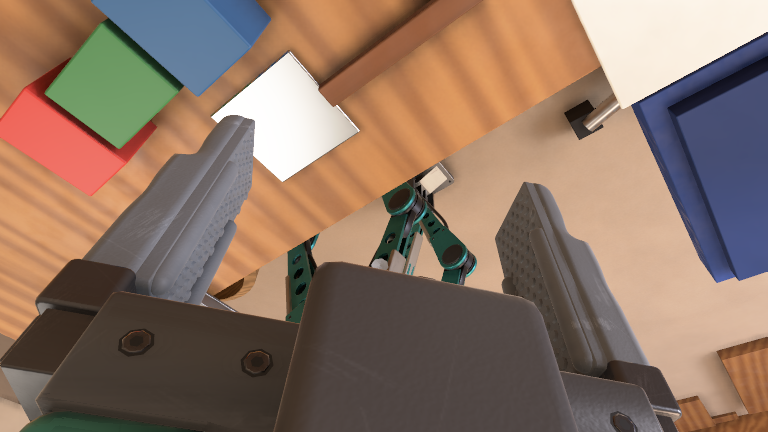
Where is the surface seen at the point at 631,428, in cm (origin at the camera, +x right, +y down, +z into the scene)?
(4.1, 3.5, 7.2)

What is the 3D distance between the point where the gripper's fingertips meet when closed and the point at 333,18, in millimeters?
260

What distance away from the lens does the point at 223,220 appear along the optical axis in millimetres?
128

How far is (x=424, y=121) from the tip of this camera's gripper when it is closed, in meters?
0.280

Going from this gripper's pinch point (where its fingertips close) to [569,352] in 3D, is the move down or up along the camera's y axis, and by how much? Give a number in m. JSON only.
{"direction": "down", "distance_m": 0.044}

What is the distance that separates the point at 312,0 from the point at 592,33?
23.3 centimetres

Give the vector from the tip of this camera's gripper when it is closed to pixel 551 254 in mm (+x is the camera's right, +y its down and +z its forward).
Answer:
(47, 23, -34)

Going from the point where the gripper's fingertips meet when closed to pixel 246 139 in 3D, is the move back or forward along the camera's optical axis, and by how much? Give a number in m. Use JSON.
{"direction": "back", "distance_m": 0.020}

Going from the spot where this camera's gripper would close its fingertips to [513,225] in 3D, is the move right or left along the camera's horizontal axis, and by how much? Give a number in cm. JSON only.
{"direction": "right", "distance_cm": 4.6}

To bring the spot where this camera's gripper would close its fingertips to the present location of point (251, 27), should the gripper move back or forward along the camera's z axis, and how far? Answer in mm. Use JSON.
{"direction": "forward", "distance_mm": 171}

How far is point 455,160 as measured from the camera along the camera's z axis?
1.367 meters

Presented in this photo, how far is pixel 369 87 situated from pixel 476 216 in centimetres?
117.1

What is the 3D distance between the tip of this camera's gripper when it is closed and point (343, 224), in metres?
1.415

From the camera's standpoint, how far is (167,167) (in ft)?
0.371

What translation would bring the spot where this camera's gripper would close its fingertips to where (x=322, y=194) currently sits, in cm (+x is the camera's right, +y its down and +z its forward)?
(-7.0, -1.2, 33.0)

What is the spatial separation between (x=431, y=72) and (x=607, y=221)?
1.348 meters

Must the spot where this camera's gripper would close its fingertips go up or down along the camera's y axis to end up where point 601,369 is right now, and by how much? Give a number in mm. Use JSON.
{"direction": "down", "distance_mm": 46}

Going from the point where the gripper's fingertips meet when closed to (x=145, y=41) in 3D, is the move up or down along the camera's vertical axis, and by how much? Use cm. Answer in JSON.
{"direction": "up", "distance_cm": 11.5}

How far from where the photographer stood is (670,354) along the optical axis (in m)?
2.038

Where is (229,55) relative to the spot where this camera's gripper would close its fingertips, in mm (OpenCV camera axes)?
(-114, -107, 162)
